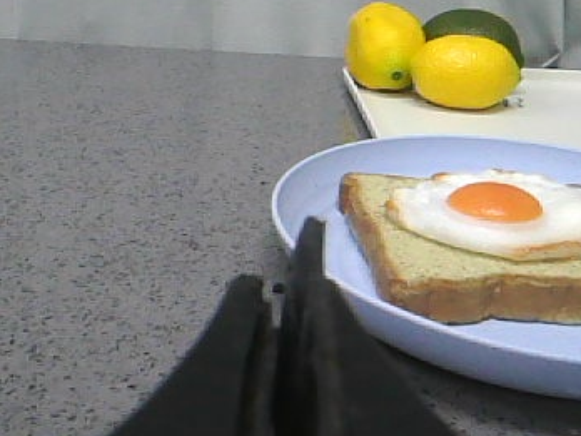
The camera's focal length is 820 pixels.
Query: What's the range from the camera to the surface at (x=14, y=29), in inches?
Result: 29.6 in
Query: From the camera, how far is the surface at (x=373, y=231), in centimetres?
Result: 35.6 cm
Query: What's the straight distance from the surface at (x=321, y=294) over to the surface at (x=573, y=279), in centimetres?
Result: 23.5 cm
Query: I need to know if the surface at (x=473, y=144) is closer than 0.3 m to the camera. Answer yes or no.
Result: No
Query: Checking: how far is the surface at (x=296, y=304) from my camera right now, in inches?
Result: 4.6 in
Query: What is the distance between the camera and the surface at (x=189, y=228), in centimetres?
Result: 39.9 cm
